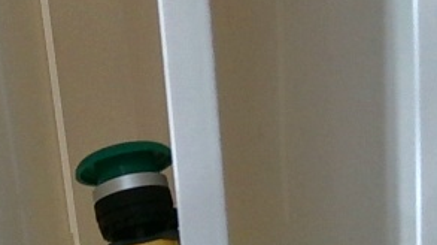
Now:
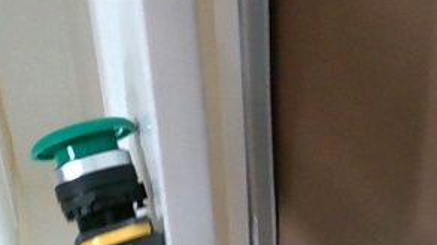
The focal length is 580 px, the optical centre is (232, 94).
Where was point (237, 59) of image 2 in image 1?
out of view
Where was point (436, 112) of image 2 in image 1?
out of view
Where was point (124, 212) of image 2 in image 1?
moved
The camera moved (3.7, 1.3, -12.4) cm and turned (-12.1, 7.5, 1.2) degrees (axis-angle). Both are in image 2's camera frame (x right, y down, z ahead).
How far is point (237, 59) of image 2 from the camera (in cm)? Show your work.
Same point in image 1: out of view, so can't triangulate
Estimated depth ≈ 29.5 cm
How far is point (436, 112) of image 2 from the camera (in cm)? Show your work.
Same point in image 1: out of view, so can't triangulate
Estimated depth ≈ 18.5 cm
